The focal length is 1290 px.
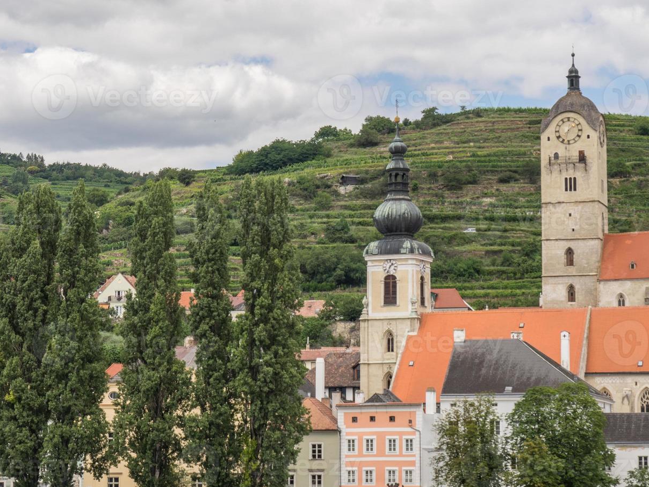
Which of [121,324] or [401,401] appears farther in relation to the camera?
[401,401]

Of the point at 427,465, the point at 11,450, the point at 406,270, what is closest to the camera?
the point at 11,450

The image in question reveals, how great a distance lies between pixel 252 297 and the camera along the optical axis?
52752 mm

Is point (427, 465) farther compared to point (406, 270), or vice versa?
point (406, 270)

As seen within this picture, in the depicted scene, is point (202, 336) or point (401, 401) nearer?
point (202, 336)

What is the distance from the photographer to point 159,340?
170 ft

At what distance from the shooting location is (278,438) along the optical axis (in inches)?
1994

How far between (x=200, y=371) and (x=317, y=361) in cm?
2216

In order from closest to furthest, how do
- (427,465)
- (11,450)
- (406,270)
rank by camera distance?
(11,450), (427,465), (406,270)

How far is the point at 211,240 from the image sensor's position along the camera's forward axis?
175 ft

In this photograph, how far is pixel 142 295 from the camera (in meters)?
52.9

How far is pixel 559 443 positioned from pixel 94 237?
21109mm

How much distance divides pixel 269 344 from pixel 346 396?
25.6 meters

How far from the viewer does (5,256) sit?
5347 centimetres

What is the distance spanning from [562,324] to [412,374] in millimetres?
8692

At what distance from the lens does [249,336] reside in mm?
51854

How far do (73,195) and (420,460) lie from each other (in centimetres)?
2116

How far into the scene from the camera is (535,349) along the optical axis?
2599 inches

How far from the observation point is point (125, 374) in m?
52.1

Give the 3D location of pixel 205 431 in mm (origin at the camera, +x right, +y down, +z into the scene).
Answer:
(-4660, 7354, 50727)

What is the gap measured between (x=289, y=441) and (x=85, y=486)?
18.1m

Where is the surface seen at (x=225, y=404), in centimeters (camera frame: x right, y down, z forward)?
(-392, 637, 5128)

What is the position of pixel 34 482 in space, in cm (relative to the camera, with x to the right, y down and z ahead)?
(-1138, 936, 5081)
